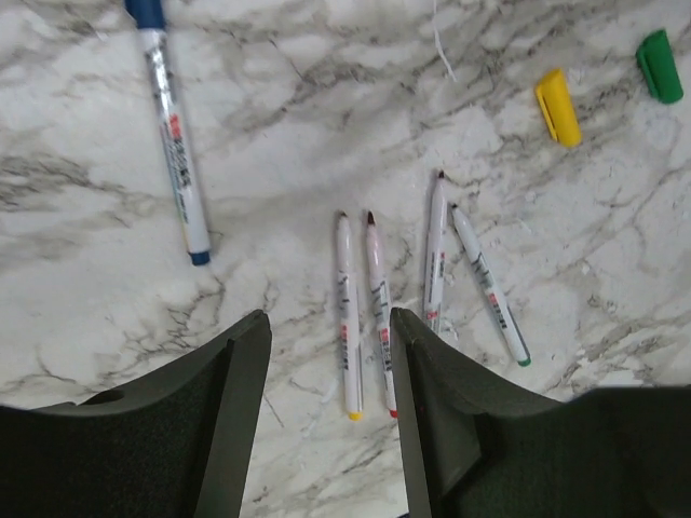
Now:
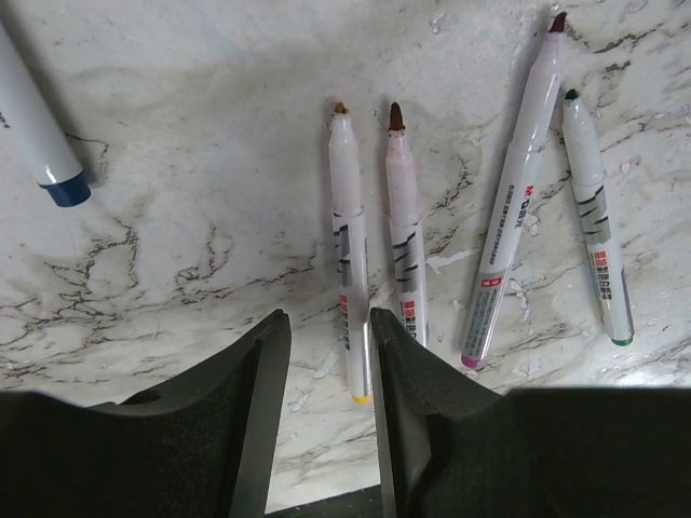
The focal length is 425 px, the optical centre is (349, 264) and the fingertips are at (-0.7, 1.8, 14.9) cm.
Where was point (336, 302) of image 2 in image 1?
[338, 335]
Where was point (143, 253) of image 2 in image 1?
[225, 300]
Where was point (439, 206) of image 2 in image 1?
[396, 269]
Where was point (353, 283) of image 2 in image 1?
[351, 315]
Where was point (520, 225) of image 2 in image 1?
[442, 276]
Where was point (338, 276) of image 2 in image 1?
[341, 313]
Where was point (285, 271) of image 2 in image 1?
[308, 312]
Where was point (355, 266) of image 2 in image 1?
[352, 303]
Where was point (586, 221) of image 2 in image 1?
[478, 275]
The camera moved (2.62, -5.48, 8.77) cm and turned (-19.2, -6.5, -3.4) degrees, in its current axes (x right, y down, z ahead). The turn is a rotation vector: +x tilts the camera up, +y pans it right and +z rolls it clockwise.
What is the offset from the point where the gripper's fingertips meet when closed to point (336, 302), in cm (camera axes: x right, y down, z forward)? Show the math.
Same point in image 1: (338, 335)
Lens distortion: small
Corrected for the turn = (338, 335) rotated by (19.2, 6.5, 3.4) degrees = (387, 192)
Disparity in y = 192 - 302 = -110 px
Pixels from centre = 192 - 264 = -72 px
Depth = (focal length * move down - pixels from centre * move ahead) / disparity = (425 * (-5.48) - (-72) * 8.77) / (-110) = (-2329 - (-631.44)) / (-110) = -1697.56 / (-110) = 15.4 cm
Right of the camera = (x - centre x) * depth / focal length = (336 - 349) * 15.4 / 425 = -0.5 cm
Down from the camera = (y - centre y) * depth / focal length = (302 - 264) * 15.4 / 425 = 1.4 cm
Offset = (right, down, depth) - fingertips = (-0.5, 1.4, 15.4) - (-0.7, 1.8, 14.9) = (0.2, -0.4, 0.5) cm
Would the fingertips close on that exact spot? maybe
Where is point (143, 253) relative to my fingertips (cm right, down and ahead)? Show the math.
Same point in image 1: (225, 300)
Lens distortion: small
Corrected for the turn = (225, 300) rotated by (19.2, 6.5, 3.4) degrees = (276, 150)
Disparity in x = 276 - 143 = 133 px
Pixels from centre = 276 - 349 = -73 px
Depth = (focal length * move right - pixels from centre * move ahead) / disparity = (425 * 2.62 - (-73) * 8.77) / 133 = (1113.5 - (-640.21)) / 133 = 1753.71 / 133 = 13.2 cm
Right of the camera = (x - centre x) * depth / focal length = (143 - 349) * 13.2 / 425 = -6.4 cm
Down from the camera = (y - centre y) * depth / focal length = (253 - 264) * 13.2 / 425 = -0.3 cm
Offset = (right, down, depth) - fingertips = (-6.4, -0.3, 13.2) - (-0.7, 1.8, 14.9) = (-5.7, -2.1, -1.7) cm
Would the fingertips close on that exact spot? no
